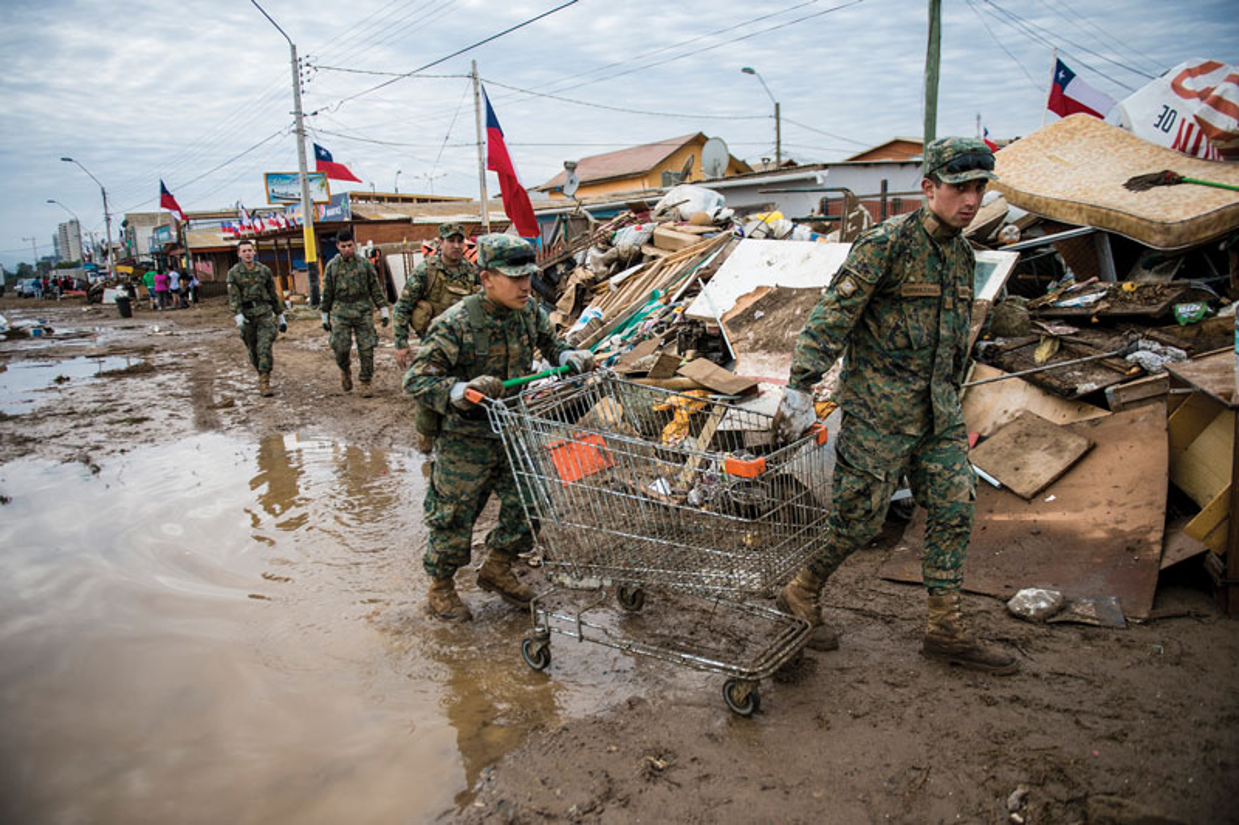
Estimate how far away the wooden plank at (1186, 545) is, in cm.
344.1
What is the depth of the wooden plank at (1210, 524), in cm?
324.8
